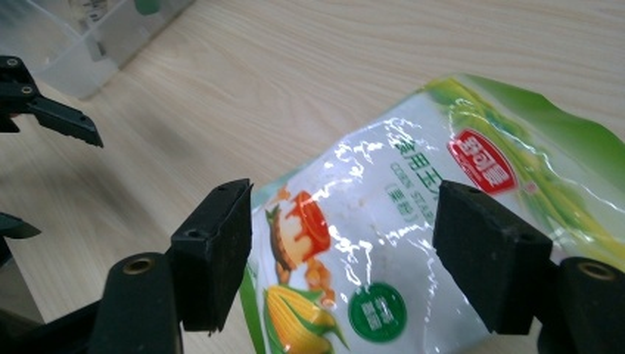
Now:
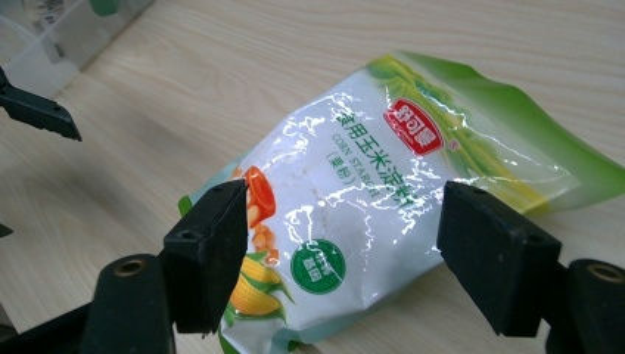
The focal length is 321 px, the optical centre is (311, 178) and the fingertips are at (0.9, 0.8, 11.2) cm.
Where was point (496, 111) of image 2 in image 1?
[581, 153]
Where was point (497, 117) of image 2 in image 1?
[582, 160]
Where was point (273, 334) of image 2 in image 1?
out of view
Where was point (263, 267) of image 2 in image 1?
[316, 308]
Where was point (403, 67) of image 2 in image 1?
[470, 93]
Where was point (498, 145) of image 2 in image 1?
[588, 194]
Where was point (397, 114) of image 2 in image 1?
[462, 146]
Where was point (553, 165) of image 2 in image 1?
out of view
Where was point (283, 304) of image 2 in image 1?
[334, 347]
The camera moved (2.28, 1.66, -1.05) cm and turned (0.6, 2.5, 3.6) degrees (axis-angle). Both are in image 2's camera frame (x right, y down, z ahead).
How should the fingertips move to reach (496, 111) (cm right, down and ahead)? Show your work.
In image 1: (581, 153)
Lens distortion: small
Without the rotation = (581, 153) rotated by (-0.6, -2.5, -3.6) degrees = (556, 141)
Parallax in x = 556 - 496 = 60 px
Pixels from centre = 556 - 311 = 245 px
Depth = (focal length × move right - pixels from centre × move ahead) / parallax = (321 × 2.28 - 245 × (-1.05)) / 60 = (731.88 - (-257.25)) / 60 = 989.13 / 60 = 16.5 cm
Right of the camera = (x - centre x) × depth / focal length = (496 - 311) × 16.5 / 321 = 9.5 cm
Down from the camera = (y - centre y) × depth / focal length = (111 - 178) × 16.5 / 321 = -3.4 cm
Offset = (right, down, depth) - fingertips = (9.5, -3.4, 16.5) - (0.9, 0.8, 11.2) = (8.6, -4.2, 5.3) cm
Between the fingers? no
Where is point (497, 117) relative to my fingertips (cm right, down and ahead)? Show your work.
In image 1: (582, 160)
Lens distortion: small
Without the rotation = (582, 160) rotated by (-0.6, -2.5, -3.6) degrees = (557, 148)
Parallax in x = 557 - 497 = 60 px
Pixels from centre = 557 - 311 = 246 px
Depth = (focal length × move right - pixels from centre × move ahead) / parallax = (321 × 2.28 - 246 × (-1.05)) / 60 = (731.88 - (-258.3)) / 60 = 990.18 / 60 = 16.5 cm
Right of the camera ≈ 9.7 cm
Down from the camera ≈ -3.2 cm
Offset = (right, down, depth) - fingertips = (9.7, -3.2, 16.5) - (0.9, 0.8, 11.2) = (8.8, -4.0, 5.3) cm
Between the fingers? no
